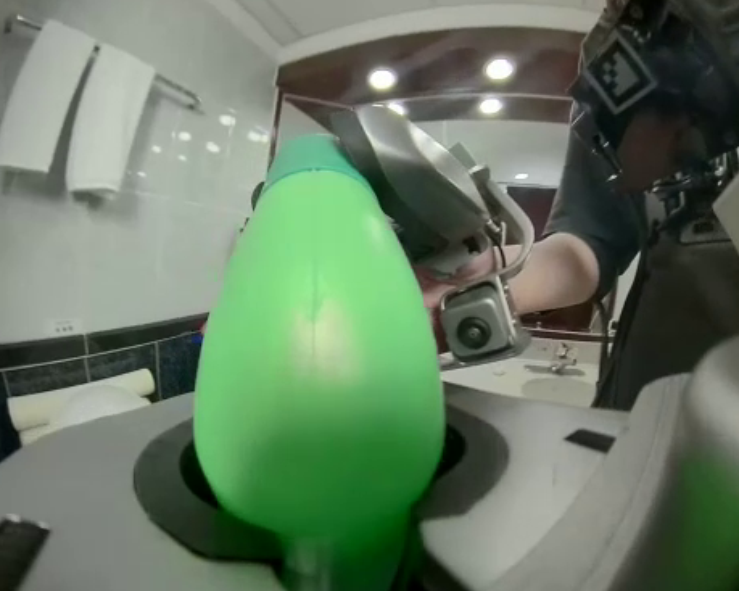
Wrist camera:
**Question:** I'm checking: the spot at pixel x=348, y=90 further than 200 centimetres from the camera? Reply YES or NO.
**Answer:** NO

